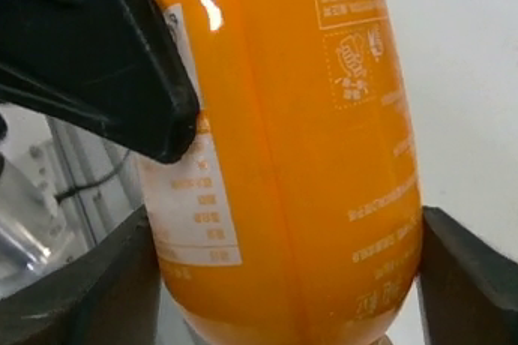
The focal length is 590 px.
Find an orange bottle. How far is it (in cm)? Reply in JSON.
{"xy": [292, 171], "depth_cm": 11.3}
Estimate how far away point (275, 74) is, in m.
0.110
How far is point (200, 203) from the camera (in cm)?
11.7
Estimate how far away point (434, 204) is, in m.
0.417
